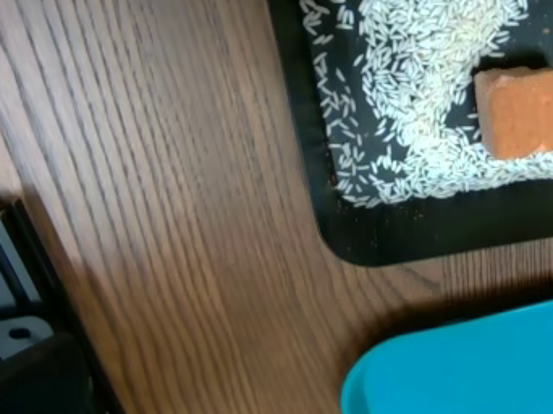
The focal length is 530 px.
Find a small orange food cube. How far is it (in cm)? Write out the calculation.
Location: (523, 96)
Edge pixels: (523, 68), (523, 156)
Span in the image = 156 - 68 = 88 px
Physical span: about 3.8 cm
Distance = focal length * physical span / span in the image = 530 * 3.8 / 88 = 22.9 cm
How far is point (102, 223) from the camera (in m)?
0.268
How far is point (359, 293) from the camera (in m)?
0.291
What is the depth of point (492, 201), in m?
0.262
